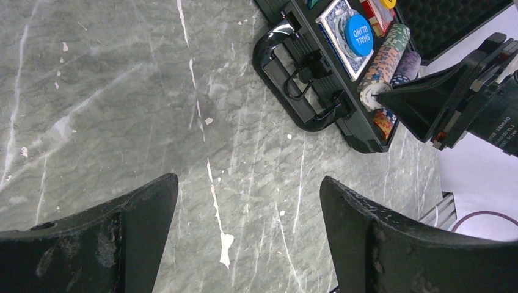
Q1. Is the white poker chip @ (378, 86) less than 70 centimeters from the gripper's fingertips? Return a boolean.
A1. true

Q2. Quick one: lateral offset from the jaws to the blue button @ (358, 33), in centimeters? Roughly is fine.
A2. right: 12

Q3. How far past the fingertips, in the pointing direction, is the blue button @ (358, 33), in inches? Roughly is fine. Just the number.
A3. 9

